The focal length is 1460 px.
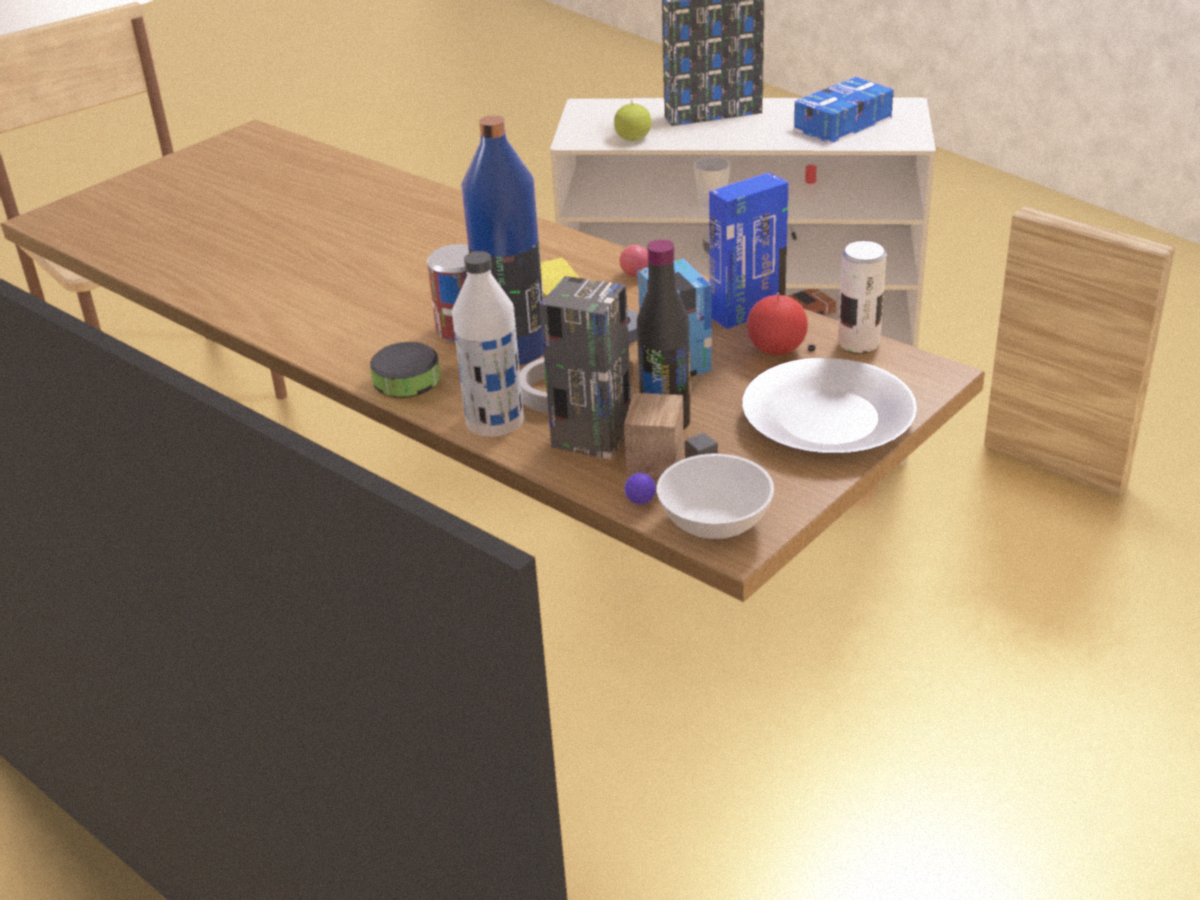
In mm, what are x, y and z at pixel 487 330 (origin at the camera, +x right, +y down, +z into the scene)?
(-127, -134, 1641)

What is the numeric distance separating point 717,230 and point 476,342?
377 millimetres

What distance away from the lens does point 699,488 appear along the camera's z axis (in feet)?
5.232

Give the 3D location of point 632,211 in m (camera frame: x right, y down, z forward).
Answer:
(0.064, -0.469, 2.871)

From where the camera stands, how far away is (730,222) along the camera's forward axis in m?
1.815

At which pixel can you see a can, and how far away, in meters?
(405,369), 1.789 meters

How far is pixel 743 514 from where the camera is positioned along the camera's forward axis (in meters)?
1.569

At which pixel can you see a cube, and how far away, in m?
[700, 446], 1.638 m

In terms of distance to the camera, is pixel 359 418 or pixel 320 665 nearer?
pixel 320 665

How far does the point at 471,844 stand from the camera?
1447 millimetres

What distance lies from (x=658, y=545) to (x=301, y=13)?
478.3cm

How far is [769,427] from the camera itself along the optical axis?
1.686 m

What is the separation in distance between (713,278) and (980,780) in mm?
1027

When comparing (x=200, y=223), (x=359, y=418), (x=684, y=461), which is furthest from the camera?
(x=359, y=418)

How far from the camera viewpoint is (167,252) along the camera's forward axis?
85.12 inches

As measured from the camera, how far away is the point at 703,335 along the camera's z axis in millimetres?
1782

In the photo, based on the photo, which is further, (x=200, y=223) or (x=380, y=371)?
(x=200, y=223)

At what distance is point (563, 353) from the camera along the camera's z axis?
1.613 meters

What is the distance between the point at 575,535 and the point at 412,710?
1578 millimetres
